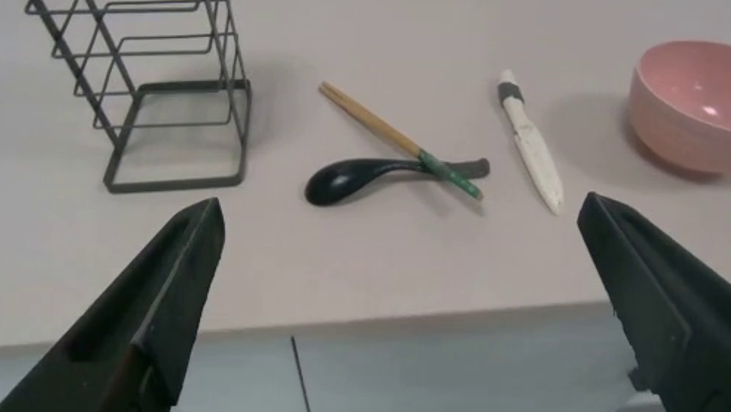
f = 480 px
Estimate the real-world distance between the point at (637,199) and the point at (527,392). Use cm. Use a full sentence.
The segment joining the point at (637,199) and the point at (527,392) has a length of 24.9 cm.
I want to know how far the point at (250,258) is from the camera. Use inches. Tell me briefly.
The depth of the point at (250,258) is 14.6 in.
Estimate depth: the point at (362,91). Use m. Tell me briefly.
The depth of the point at (362,91) is 0.533 m.
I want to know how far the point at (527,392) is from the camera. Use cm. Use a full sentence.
From the viewpoint of this photo, the point at (527,392) is 53.2 cm away.
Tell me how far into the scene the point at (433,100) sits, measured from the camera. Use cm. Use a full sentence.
The camera sees the point at (433,100) at a depth of 52.5 cm.
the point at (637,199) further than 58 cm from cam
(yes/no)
No.
